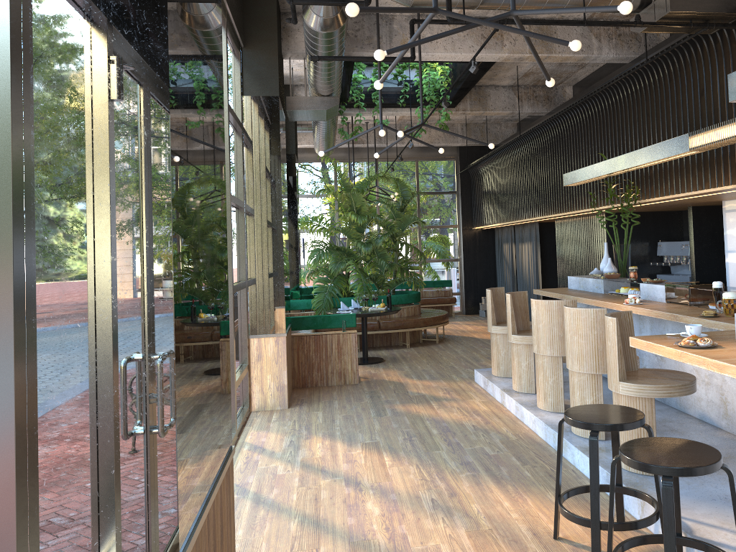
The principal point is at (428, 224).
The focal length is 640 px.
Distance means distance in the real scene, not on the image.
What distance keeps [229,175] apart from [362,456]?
2648 millimetres

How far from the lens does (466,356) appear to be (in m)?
9.34

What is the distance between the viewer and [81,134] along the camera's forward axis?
5.78ft

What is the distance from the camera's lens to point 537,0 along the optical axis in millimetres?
5104

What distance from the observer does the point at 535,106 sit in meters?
11.4

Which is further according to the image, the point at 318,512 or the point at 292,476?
the point at 292,476

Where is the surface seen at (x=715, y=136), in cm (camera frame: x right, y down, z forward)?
(217, -67, 484)

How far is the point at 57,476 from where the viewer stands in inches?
67.5

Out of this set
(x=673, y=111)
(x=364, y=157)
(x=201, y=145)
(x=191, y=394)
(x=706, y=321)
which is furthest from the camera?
(x=364, y=157)

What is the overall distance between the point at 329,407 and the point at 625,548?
4.19 meters

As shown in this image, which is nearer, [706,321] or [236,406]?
[706,321]

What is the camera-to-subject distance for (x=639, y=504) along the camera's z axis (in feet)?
11.9

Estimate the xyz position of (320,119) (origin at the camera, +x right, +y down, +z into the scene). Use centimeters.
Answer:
(-141, -137, 832)

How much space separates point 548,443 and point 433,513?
1.57 metres

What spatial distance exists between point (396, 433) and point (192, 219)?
157 inches

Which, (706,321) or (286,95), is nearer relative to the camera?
(706,321)

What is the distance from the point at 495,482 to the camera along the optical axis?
4329mm

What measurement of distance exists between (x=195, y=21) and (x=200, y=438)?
1.42 m

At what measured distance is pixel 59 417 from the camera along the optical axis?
172cm

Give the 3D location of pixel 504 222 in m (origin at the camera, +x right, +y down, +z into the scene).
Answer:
(1.49, -0.05, 12.65)

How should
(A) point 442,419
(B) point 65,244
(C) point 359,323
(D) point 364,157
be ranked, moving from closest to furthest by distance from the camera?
(B) point 65,244 < (A) point 442,419 < (C) point 359,323 < (D) point 364,157

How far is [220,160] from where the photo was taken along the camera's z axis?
2.67 meters

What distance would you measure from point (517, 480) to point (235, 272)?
11.0 ft
